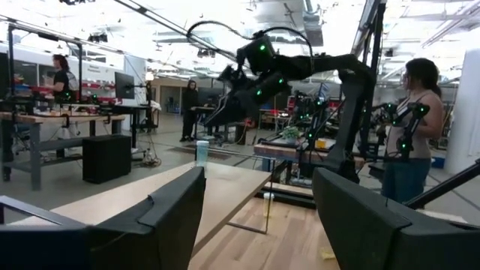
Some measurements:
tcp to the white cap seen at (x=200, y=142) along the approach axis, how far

15.4 in

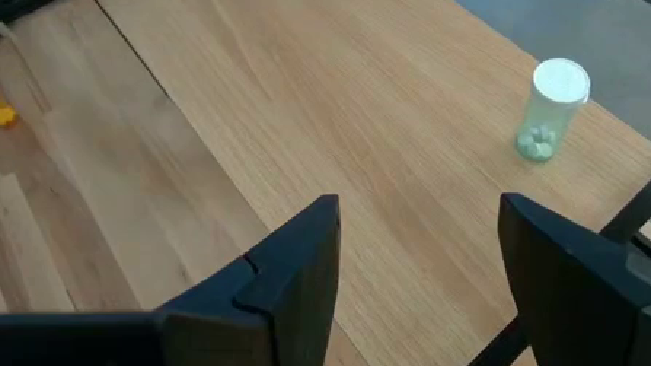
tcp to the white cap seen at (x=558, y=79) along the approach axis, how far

4.8 in

